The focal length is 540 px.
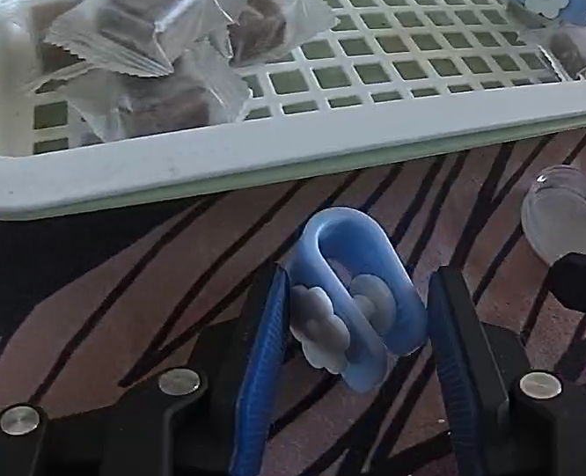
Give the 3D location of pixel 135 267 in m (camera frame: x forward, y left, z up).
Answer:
(0.145, 0.043, -0.009)

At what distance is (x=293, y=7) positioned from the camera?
0.571 feet

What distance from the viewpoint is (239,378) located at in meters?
0.088

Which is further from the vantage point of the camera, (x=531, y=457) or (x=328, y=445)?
(x=328, y=445)

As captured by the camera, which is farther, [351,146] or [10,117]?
[10,117]

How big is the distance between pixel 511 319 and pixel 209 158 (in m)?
0.098

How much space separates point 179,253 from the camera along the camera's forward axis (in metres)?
0.149

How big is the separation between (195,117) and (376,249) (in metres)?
0.059

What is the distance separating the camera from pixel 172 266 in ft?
0.483

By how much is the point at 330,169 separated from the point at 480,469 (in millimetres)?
82

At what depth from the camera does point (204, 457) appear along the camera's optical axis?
77mm

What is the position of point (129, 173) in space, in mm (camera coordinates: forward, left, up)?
(116, 36, 13)

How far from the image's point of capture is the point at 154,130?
0.448ft

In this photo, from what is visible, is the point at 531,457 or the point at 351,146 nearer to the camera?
the point at 531,457

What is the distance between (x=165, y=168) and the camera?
118 millimetres

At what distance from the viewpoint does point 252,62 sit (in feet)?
0.573

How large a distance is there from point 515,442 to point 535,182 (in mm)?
132

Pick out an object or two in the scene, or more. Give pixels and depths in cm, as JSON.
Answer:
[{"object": "white slotted tray", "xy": [263, 175], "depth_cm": 12.6}, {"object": "blue flower clip", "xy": [351, 311], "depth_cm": 11.9}]
